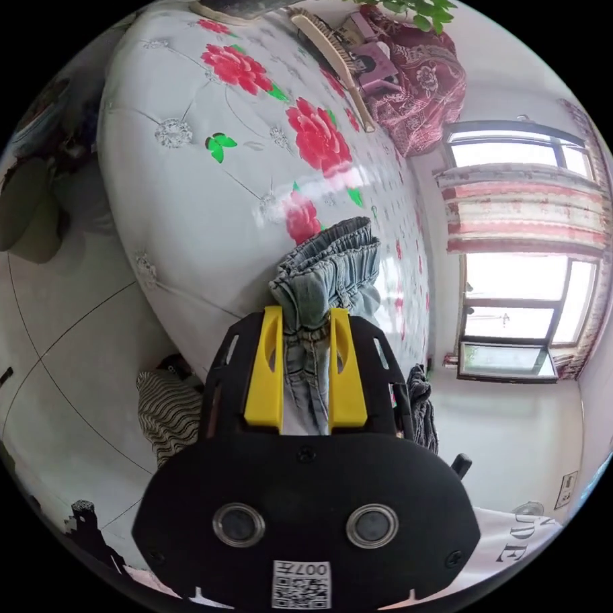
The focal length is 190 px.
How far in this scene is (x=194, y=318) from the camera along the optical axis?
134 mm

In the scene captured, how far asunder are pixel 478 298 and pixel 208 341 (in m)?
2.533

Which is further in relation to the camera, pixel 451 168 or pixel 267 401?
pixel 451 168

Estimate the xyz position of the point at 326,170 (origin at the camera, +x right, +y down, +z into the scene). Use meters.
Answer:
(0.031, -0.219, 0.257)

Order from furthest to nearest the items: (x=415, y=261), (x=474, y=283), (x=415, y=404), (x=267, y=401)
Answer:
(x=474, y=283)
(x=415, y=261)
(x=415, y=404)
(x=267, y=401)

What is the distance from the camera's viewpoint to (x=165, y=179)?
95mm

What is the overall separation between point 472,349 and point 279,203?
9.245 feet

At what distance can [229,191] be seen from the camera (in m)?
0.135

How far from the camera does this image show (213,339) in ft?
0.474

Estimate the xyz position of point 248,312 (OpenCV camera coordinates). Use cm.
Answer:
(-5.0, 0.5, 15.9)

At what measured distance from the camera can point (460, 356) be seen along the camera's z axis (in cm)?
180.3

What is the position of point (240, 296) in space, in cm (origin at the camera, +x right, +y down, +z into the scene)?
(-5.6, -0.8, 15.3)

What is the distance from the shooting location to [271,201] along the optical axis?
17.3 cm

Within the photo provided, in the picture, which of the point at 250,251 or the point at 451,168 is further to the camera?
the point at 451,168

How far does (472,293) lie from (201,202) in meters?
2.488

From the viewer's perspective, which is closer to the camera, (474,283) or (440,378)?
(474,283)

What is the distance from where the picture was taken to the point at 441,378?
2.184 m

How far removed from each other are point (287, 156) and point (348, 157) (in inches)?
8.41

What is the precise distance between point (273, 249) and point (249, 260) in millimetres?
30

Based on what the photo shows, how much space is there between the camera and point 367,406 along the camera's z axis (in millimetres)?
65

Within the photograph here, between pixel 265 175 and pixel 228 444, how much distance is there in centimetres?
21.5

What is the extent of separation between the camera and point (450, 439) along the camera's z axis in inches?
54.26

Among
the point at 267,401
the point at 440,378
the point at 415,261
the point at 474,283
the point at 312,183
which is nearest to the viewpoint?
the point at 267,401
